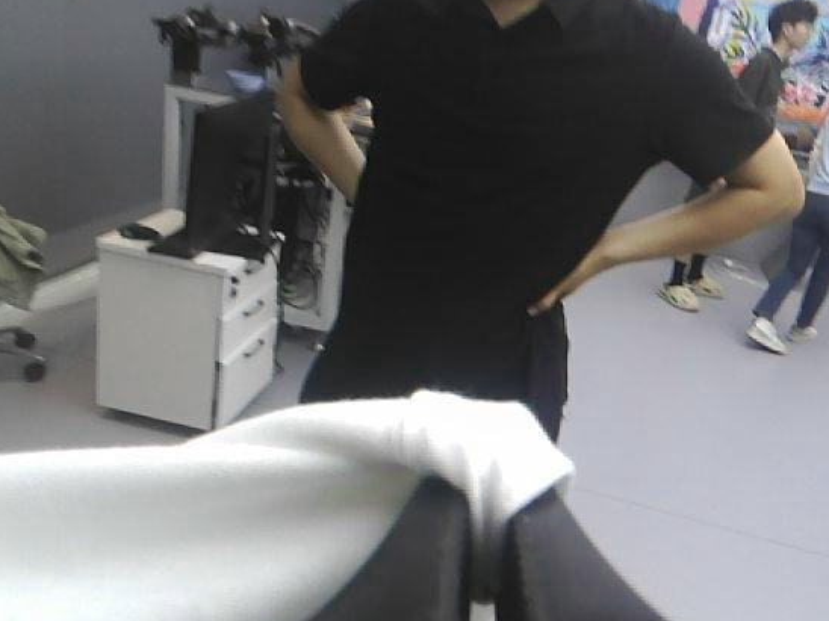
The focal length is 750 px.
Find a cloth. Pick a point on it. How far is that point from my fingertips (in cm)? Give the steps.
Where the fingertips would meet: pixel (484, 505), depth ≈ 12.2 cm
Cloth: pixel (18, 260), depth ≈ 271.5 cm
Ahead = object depth - fingertip depth = 271.5 - 12.2 = 259.3 cm
Right of the fingertips ≈ -164.7 cm
Down from the fingertips ≈ -20.8 cm
Straight-line distance = √(ahead² + right² + down²) = √(259.3² + (-164.7)² + (-20.8)²) = 307.9 cm
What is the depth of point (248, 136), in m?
2.436
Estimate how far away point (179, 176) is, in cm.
316.3
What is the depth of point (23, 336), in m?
3.055
